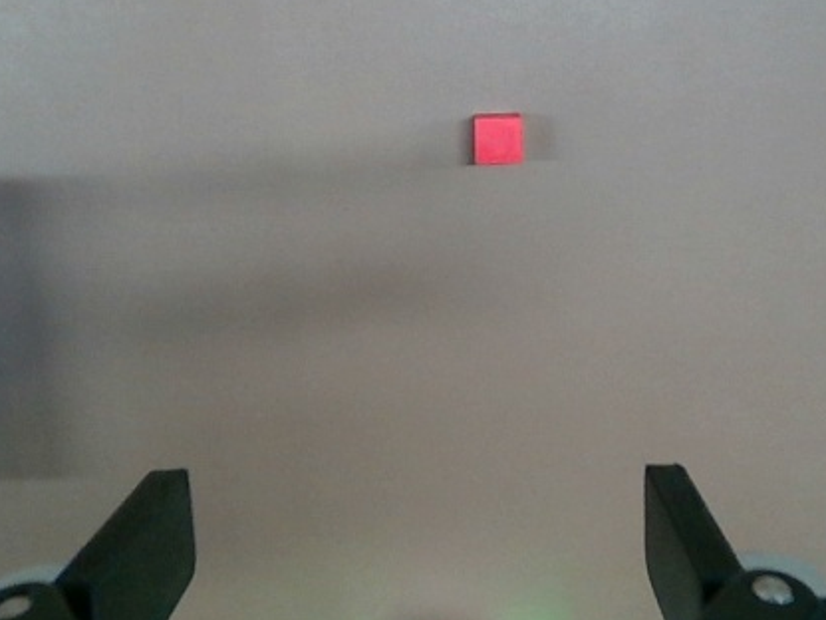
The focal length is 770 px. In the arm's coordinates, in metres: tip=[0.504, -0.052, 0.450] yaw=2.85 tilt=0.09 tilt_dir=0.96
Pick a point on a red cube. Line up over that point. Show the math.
Red cube: pixel (499, 130)
Where the gripper would land: (467, 164)
Error right in the image: about 0.025 m
Error up in the image: about 0.031 m
Image right, in the arm's axes = (cos(yaw), sin(yaw)) = (cos(2.85), sin(2.85)) = (-0.958, 0.287)
Image up, in the arm's axes = (-sin(yaw), cos(yaw)) = (-0.287, -0.958)
Move = error right * image right + error up * image up = 0.025 * (-0.958, 0.287) + 0.031 * (-0.287, -0.958) = (-0.033, -0.023) m
Target = tip + move = (0.504, -0.052) + (-0.033, -0.023) = (0.471, -0.075) m
Length of the move = sqrt((-0.033)^2 + (-0.023)^2) = 0.040 m
Lined up already (within 0.02 m)? 0.040 >= 0.02, so no
